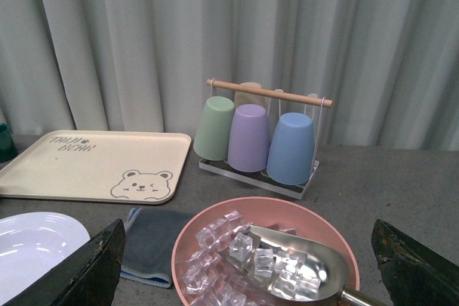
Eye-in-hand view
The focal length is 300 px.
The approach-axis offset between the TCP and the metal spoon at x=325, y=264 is 14.3 cm.
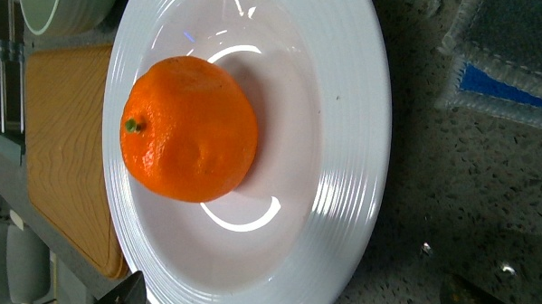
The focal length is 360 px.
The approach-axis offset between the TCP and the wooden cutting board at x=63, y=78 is 32.0 cm.
